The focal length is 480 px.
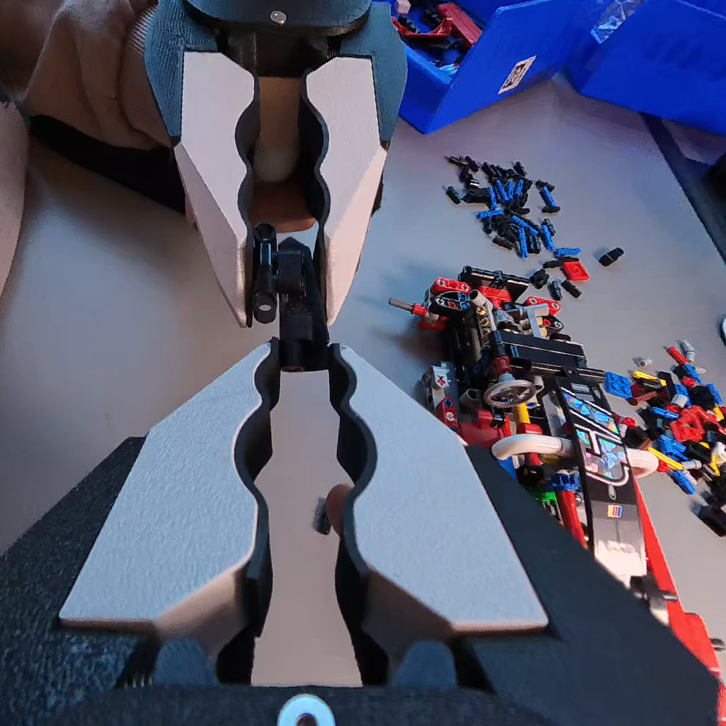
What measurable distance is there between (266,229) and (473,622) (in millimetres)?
126

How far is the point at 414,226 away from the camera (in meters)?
0.370

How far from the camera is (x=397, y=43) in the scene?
192mm

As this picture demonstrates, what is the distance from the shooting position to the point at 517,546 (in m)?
0.075

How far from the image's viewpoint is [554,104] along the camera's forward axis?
1.867ft

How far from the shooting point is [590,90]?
59.9 centimetres

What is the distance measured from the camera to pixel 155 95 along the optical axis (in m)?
0.161

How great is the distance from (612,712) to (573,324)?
34.0 cm

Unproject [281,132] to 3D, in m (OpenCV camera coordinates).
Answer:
(-0.037, -0.098, 0.210)

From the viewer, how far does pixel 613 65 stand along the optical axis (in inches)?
22.69

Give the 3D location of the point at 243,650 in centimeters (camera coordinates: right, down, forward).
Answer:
(-4.9, 11.6, 18.0)

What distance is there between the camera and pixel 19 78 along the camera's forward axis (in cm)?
28.0

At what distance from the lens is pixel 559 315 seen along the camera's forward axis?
367 mm

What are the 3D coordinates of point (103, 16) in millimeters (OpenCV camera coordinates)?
(-136, -178, 244)

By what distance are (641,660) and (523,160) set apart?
48.3cm

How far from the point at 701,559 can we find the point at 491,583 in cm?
28.6

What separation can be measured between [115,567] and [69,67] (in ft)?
0.984

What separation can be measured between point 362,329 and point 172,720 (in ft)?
0.848
